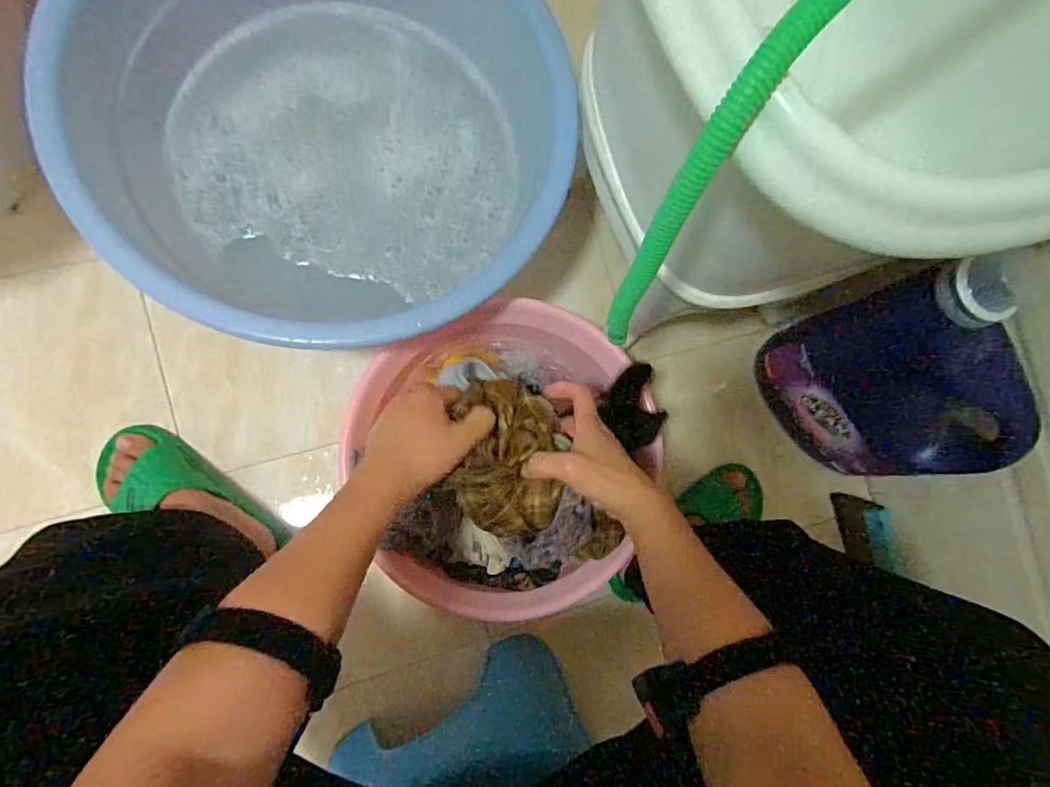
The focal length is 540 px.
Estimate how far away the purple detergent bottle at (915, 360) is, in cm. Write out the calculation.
Endpoints: (754, 374), (1027, 374)
True size ≈ 30.7 cm
Size in pixels = 1027 − 754 = 273 px
Depth = focal length × true size ÷ size in pixels = 540 × 30.7 ÷ 273 = 60.7 cm
